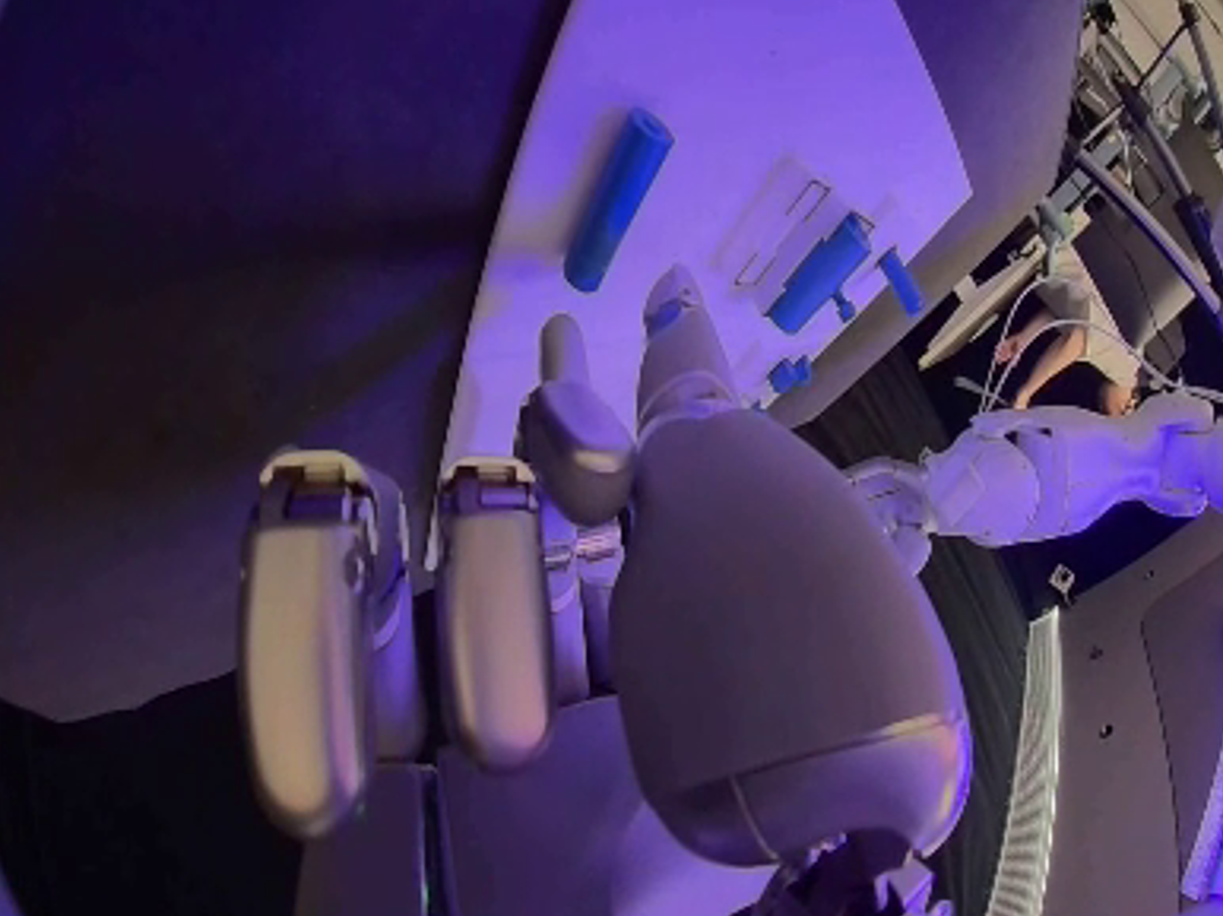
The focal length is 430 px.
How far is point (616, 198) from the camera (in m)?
0.116
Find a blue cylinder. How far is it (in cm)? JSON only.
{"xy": [647, 141], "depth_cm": 10.4}
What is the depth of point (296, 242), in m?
0.086
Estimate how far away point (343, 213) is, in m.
0.090
